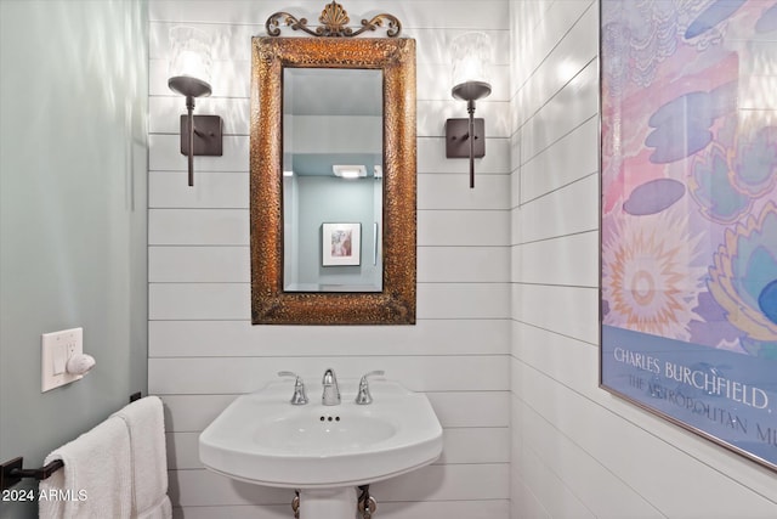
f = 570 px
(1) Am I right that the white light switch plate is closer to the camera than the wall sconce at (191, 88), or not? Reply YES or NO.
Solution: YES
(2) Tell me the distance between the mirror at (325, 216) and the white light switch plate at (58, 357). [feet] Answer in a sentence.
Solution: The real-world distance between the mirror at (325, 216) and the white light switch plate at (58, 357) is approximately 3 feet.
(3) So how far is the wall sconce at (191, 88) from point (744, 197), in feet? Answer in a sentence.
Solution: A string stretched from the wall sconce at (191, 88) to point (744, 197) would measure 4 feet.
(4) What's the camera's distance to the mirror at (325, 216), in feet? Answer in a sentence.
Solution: From the look of it, the mirror at (325, 216) is 6 feet from the camera.
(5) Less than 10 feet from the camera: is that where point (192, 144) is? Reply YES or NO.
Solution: YES
